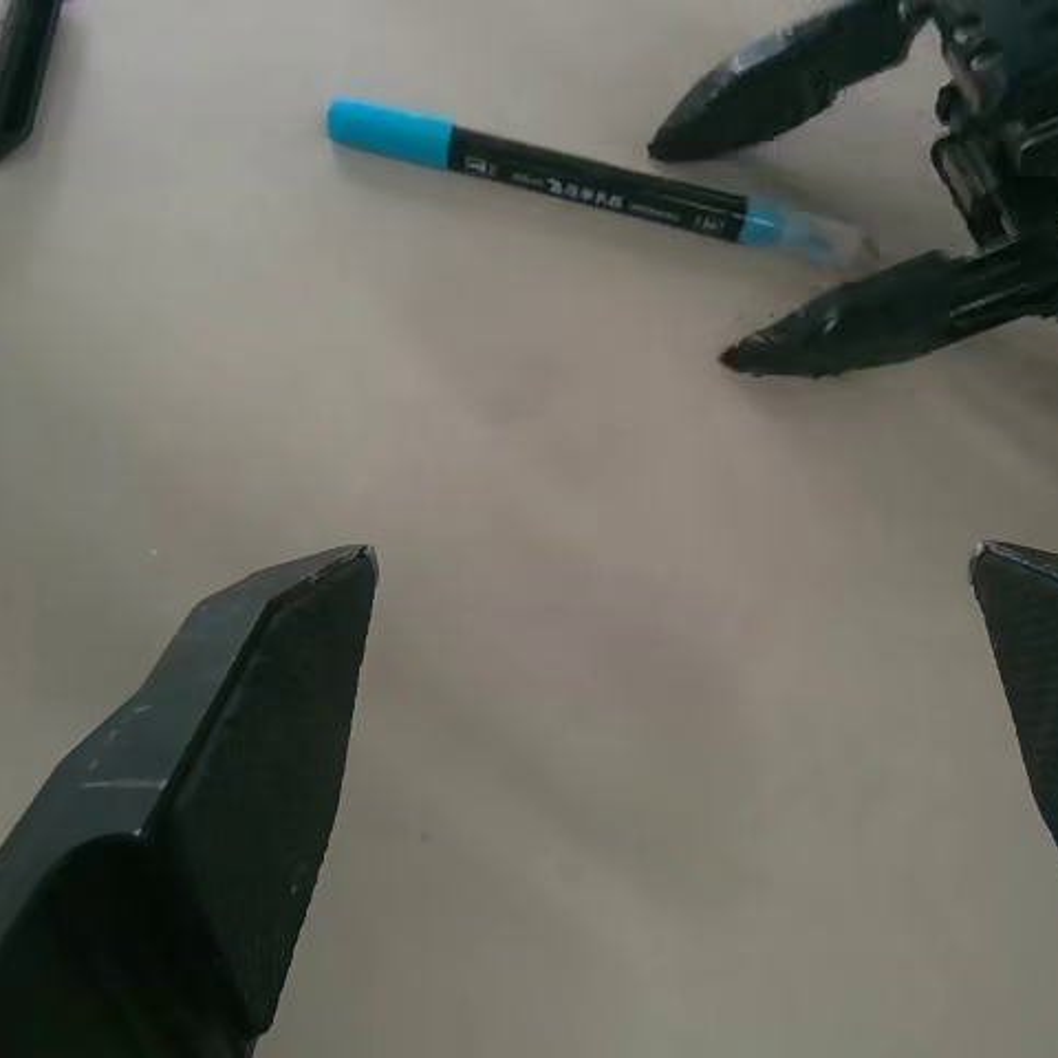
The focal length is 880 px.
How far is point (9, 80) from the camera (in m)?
0.202
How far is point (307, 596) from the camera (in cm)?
7.9
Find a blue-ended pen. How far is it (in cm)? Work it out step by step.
Pixel: (587, 192)
Opposite edges: (326, 118), (841, 242)
Apparent size = sqrt((841 - 326)^2 + (242 - 118)^2) = 530 px
True size: about 13.7 cm
Depth = focal length * true size / apparent size = 880 * 13.7 / 530 = 22.7 cm
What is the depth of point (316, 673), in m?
0.080
